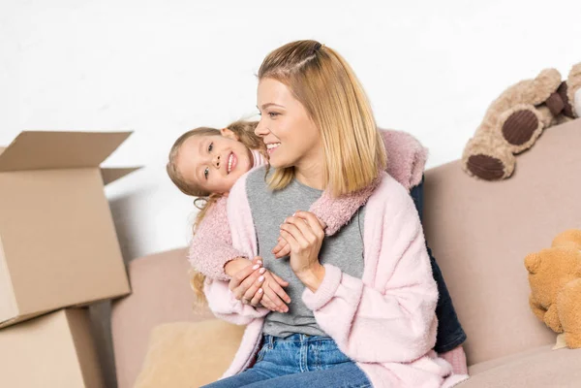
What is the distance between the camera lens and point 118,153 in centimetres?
255

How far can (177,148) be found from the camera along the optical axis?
174cm

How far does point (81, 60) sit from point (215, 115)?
0.61 meters

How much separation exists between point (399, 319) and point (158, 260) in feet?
3.41

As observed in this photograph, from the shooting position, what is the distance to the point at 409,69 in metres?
2.18

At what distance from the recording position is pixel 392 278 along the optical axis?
1369 mm

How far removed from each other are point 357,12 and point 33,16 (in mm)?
1282

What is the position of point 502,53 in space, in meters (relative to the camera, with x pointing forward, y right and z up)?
(2.07, 0.63, 0.41)

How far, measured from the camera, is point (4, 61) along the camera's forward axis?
8.89ft

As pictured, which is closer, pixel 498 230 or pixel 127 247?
pixel 498 230

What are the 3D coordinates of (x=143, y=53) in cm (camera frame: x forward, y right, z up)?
(254, -53, 51)

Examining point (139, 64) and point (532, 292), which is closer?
point (532, 292)

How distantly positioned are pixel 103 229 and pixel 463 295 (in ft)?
3.57

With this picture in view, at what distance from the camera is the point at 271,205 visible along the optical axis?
59.6 inches

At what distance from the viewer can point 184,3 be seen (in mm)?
2465

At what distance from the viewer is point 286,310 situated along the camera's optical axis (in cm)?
139

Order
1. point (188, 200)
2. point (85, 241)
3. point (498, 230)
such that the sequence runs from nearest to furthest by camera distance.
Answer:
point (498, 230)
point (85, 241)
point (188, 200)

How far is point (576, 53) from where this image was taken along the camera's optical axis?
1.99m

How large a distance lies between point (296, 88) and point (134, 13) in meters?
1.43

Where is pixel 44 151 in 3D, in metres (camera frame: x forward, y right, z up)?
(1.92, -0.68, 0.12)

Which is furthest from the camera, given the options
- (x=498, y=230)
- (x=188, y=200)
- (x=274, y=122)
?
(x=188, y=200)

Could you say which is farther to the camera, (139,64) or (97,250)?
(139,64)

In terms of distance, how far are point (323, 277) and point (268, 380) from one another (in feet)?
0.75
